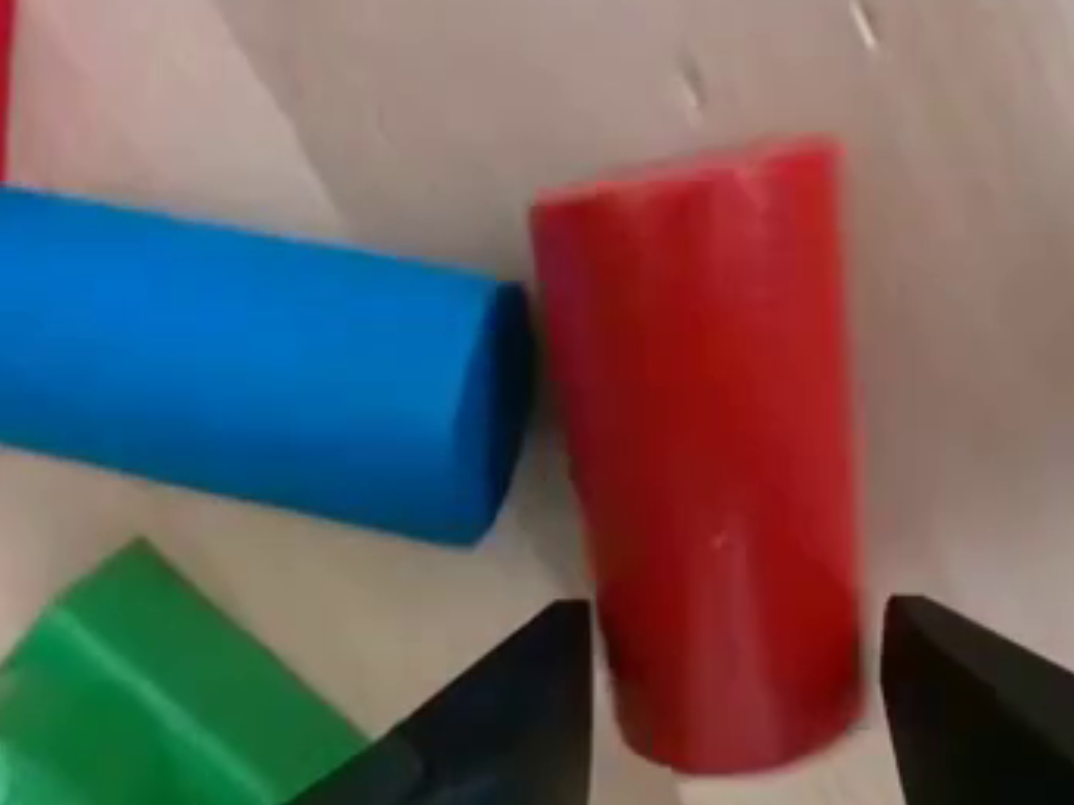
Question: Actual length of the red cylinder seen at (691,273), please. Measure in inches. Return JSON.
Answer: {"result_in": 2.3}

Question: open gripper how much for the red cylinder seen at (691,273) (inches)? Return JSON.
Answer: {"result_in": 1.1}

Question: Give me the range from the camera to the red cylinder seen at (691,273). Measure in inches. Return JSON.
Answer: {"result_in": 3.5}

